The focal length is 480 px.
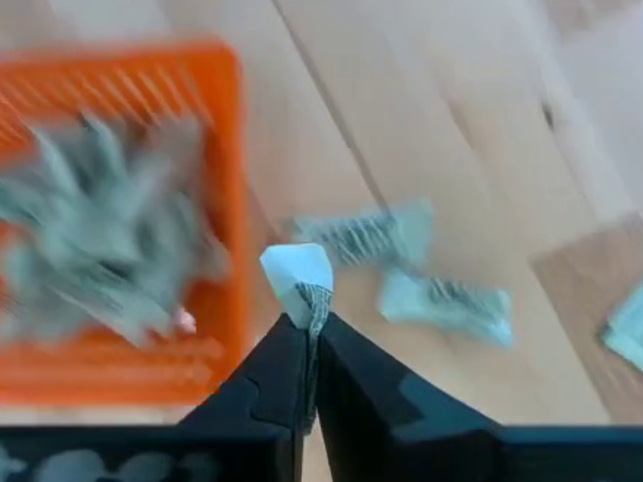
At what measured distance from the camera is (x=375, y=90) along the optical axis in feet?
0.67

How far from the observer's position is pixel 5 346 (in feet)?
0.60

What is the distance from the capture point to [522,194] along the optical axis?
0.20m

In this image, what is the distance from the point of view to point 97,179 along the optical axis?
0.544 feet

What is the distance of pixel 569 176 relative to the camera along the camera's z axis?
20.4 centimetres

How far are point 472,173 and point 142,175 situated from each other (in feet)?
0.43

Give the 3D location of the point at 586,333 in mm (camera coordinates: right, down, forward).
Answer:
(106, 37, 202)

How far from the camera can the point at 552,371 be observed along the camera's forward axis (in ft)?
0.66

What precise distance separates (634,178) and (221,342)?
0.589ft

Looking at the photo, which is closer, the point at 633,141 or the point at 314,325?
the point at 314,325

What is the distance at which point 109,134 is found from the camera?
170 millimetres

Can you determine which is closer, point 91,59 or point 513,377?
point 91,59

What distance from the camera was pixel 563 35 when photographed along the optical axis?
20.5 cm

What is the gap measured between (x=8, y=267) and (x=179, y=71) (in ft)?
0.34

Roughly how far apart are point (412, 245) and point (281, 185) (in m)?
0.06

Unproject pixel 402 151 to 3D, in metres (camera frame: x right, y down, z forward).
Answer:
(0.032, -0.037, 0.203)

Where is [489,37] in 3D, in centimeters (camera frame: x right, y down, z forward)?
(6.8, -8.4, 20.4)

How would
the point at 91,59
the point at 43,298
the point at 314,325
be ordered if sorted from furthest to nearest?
1. the point at 43,298
2. the point at 91,59
3. the point at 314,325

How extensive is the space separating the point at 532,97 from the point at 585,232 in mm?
59

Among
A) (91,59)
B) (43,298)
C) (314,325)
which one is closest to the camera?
(314,325)

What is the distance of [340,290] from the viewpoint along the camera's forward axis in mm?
201

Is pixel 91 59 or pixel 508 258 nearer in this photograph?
pixel 91 59

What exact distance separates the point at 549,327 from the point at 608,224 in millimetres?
47
